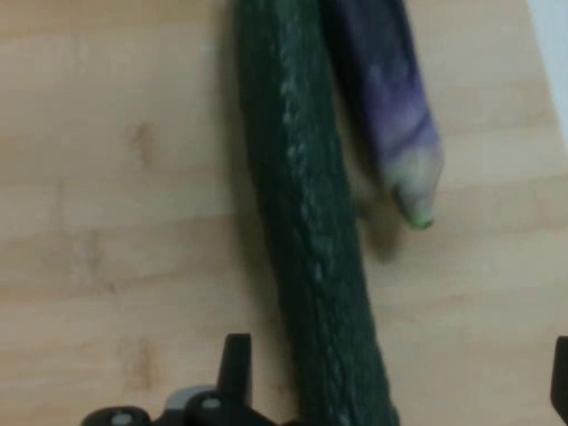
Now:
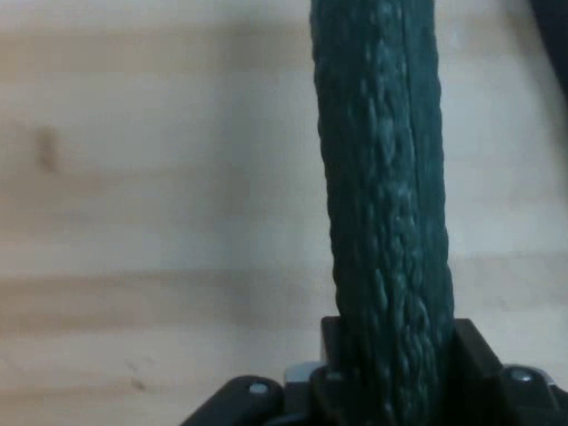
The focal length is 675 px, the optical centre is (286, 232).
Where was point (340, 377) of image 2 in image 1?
on the gripper
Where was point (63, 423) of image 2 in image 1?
out of view
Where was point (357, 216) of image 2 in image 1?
moved
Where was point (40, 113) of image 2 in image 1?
out of view
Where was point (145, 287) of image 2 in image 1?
out of view
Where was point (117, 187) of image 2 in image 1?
out of view
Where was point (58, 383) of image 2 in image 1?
out of view
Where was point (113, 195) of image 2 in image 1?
out of view
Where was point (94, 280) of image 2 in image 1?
out of view
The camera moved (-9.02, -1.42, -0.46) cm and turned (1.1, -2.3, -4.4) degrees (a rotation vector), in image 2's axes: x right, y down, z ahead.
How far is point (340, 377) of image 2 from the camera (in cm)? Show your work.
Same point in image 1: it moves with the camera, so can't triangulate
Depth by eye ≈ 13.4 cm
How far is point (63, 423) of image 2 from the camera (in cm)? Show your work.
Same point in image 1: out of view, so can't triangulate
Depth by eye ≈ 28.5 cm
